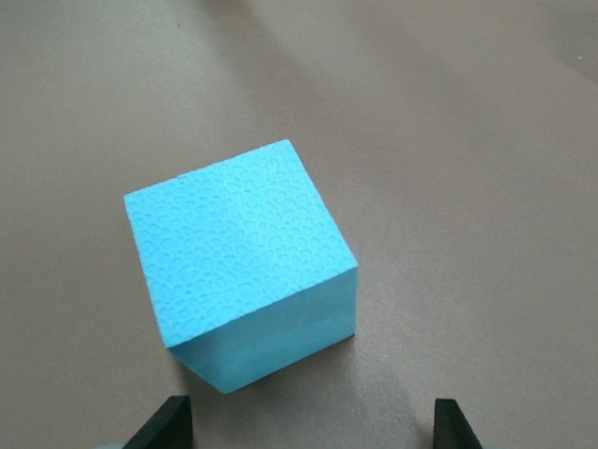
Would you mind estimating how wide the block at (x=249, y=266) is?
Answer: 6 cm
